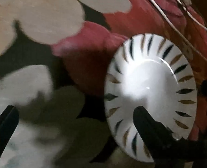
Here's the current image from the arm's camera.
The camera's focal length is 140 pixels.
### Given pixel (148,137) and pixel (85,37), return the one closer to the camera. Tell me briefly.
Pixel (148,137) is closest.

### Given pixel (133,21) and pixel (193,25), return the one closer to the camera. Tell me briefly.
Pixel (133,21) is closest.

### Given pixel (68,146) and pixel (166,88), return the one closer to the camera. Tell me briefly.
Pixel (68,146) is closest.

